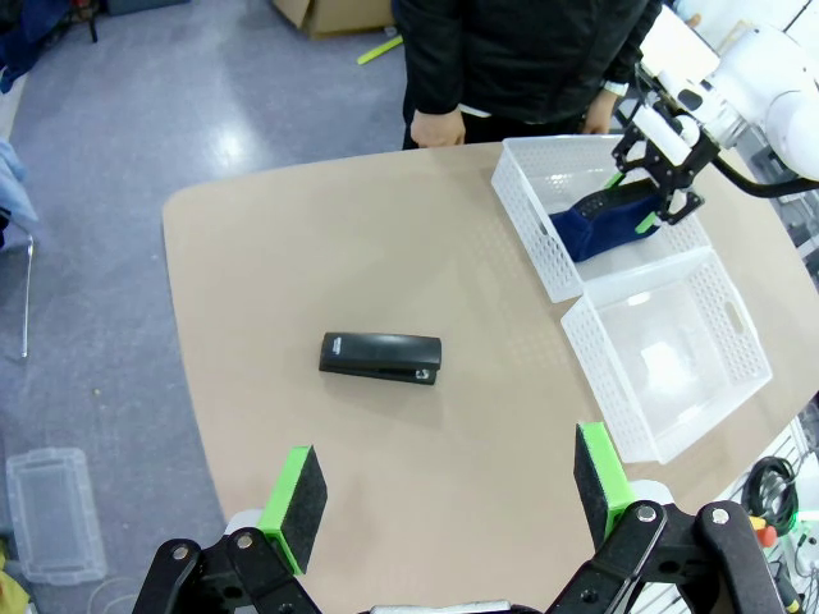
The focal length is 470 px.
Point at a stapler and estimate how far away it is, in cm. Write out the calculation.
Location: (380, 357)
Endpoints: (321, 350), (441, 362)
Size in pixels = sqrt((441 - 321)^2 + (362 - 350)^2) = 121 px
Physical size: about 11.3 cm
Distance = focal length * physical size / size in pixels = 470 * 11.3 / 121 = 43.9 cm
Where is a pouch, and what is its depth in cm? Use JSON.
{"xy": [595, 230], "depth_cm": 55.5}
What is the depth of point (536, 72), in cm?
66.6
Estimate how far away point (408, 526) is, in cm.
41.6
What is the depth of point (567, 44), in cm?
61.2
